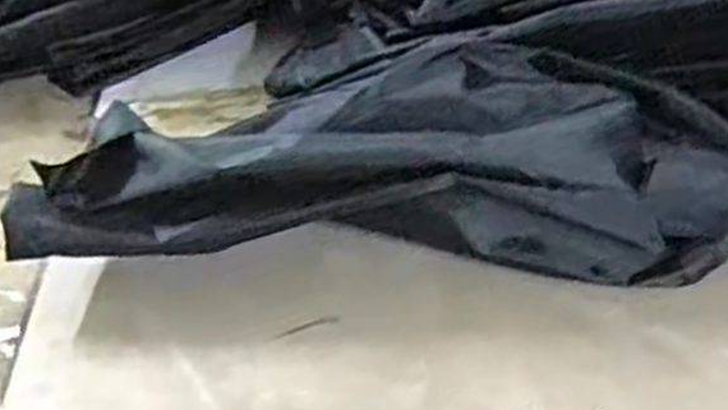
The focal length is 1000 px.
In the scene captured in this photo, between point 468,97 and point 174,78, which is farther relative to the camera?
point 174,78

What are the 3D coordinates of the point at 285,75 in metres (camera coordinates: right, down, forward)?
(-0.060, -0.098, 0.759)

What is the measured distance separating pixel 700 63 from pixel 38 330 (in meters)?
0.436

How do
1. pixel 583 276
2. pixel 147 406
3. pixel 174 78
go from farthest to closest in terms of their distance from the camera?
1. pixel 174 78
2. pixel 583 276
3. pixel 147 406

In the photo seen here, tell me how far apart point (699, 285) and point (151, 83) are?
0.475 m

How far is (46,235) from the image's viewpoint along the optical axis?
0.567m

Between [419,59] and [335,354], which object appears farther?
[419,59]

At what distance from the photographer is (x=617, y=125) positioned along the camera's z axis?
1.866 feet

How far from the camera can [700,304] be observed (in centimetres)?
56.5

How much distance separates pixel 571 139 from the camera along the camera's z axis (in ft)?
1.828

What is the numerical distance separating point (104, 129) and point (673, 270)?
1.124 ft

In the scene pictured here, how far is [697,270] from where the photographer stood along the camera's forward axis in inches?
22.31

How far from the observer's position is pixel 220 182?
1.780 ft

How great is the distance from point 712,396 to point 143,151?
0.336m

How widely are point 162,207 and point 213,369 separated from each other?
3.63 inches

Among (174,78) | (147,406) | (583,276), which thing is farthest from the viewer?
(174,78)

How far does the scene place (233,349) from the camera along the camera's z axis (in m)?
0.553

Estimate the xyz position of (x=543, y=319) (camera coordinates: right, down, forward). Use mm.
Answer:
(103, 66, 571)

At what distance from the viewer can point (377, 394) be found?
52.6cm

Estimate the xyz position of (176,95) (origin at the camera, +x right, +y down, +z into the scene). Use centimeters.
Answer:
(-15.2, -8.9, 81.4)

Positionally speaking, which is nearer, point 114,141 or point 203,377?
point 203,377

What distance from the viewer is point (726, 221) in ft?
1.849

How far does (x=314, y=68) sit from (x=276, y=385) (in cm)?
28.1
